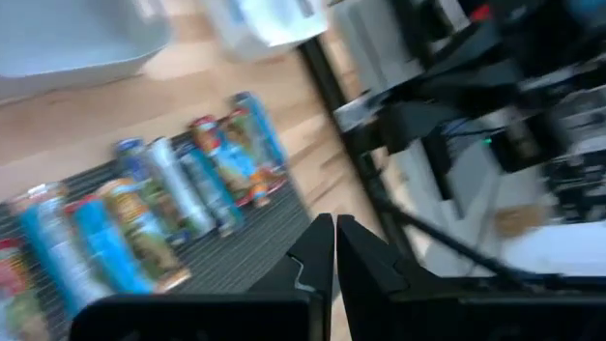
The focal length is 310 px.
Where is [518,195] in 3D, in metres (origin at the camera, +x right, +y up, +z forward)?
(3.470, -0.405, 4.960)

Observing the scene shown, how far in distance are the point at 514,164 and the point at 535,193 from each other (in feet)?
20.016

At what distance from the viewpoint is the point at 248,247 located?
44.5 centimetres

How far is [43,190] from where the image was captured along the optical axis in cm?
28.7

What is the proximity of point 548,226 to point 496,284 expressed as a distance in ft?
13.054

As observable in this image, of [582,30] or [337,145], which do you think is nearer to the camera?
[582,30]

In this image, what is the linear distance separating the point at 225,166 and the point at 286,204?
134mm

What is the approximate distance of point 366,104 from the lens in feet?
2.372

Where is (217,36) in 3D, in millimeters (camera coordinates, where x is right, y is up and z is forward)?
(-134, 212, 494)

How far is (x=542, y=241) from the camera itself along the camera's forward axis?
3599mm

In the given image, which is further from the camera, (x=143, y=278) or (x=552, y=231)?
(x=552, y=231)

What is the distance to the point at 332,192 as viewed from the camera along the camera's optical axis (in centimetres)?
60.5

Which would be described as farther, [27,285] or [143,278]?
[143,278]

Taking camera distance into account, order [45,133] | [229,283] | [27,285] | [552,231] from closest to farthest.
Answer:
[27,285]
[45,133]
[229,283]
[552,231]

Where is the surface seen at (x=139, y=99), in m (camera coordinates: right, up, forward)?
(-0.201, 0.088, 0.386)

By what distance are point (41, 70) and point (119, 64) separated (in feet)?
0.255

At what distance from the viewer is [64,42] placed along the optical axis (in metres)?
0.343

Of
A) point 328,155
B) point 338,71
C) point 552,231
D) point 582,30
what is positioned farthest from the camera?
point 552,231

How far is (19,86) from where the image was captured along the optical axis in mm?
281

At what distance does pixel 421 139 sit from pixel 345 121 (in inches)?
13.00

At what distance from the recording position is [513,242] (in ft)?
12.452

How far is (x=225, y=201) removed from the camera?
411 millimetres

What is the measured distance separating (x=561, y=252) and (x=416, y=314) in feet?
14.907
